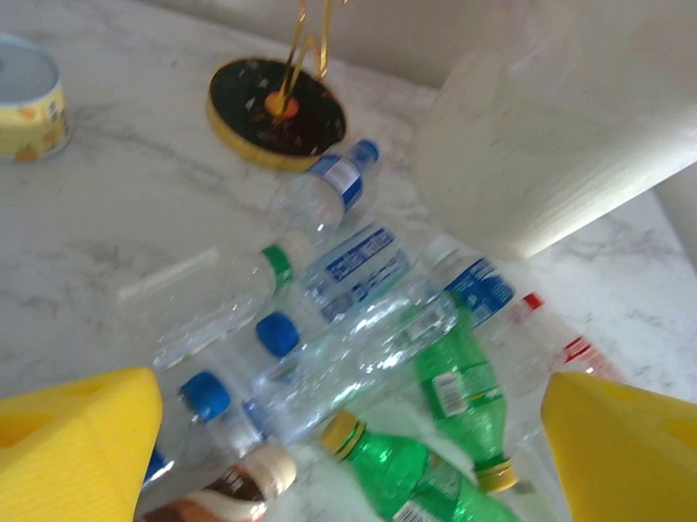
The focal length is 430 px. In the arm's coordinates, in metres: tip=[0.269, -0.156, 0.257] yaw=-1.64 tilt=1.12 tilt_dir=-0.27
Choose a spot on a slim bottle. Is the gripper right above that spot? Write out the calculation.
Slim bottle: pixel (237, 497)
Spot straight below the gripper: (216, 475)
Gap right in the picture: about 0.013 m
Gap up in the picture: about -0.012 m
Picture right, in the arm's axes = (cos(yaw), sin(yaw)) = (cos(-1.64), sin(-1.64)) = (-0.069, -0.998)
Picture up, in the arm's axes = (-sin(yaw), cos(yaw)) = (0.998, -0.069)
Move = gap right * picture right + gap up * picture up = 0.013 * (-0.069, -0.998) + (-0.012) * (0.998, -0.069) = (-0.013, -0.012) m
Goal = tip + move = (0.269, -0.156) + (-0.013, -0.012) = (0.256, -0.168) m
Length of the move = sqrt((-0.013)^2 + (-0.012)^2) = 0.018 m
Lined up (within 0.02 m)? 0.018 < 0.02, so yes
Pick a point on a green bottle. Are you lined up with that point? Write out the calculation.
Green bottle: pixel (465, 399)
Spot straight below the gripper: (216, 475)
Gap right in the picture: about 0.173 m
Gap up in the picture: about 0.059 m
Picture right, in the arm's axes = (cos(yaw), sin(yaw)) = (cos(-1.64), sin(-1.64)) = (-0.069, -0.998)
Picture up, in the arm's axes = (-sin(yaw), cos(yaw)) = (0.998, -0.069)
Move = gap right * picture right + gap up * picture up = 0.173 * (-0.069, -0.998) + 0.059 * (0.998, -0.069) = (0.047, -0.177) m
Goal = tip + move = (0.269, -0.156) + (0.047, -0.177) = (0.316, -0.333) m
Length of the move = sqrt(0.047^2 + (-0.177)^2) = 0.183 m
Lined up (within 0.02 m)? 0.183 >= 0.02, so no
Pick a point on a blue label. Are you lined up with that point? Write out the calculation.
Blue label: pixel (480, 287)
Spot straight below the gripper: (216, 475)
Gap right in the picture: about 0.200 m
Gap up in the picture: about 0.160 m
Picture right, in the arm's axes = (cos(yaw), sin(yaw)) = (cos(-1.64), sin(-1.64)) = (-0.069, -0.998)
Picture up, in the arm's axes = (-sin(yaw), cos(yaw)) = (0.998, -0.069)
Move = gap right * picture right + gap up * picture up = 0.200 * (-0.069, -0.998) + 0.160 * (0.998, -0.069) = (0.146, -0.211) m
Goal = tip + move = (0.269, -0.156) + (0.146, -0.211) = (0.415, -0.367) m
Length of the move = sqrt(0.146^2 + (-0.211)^2) = 0.257 m
Lined up (within 0.02 m)? 0.257 >= 0.02, so no
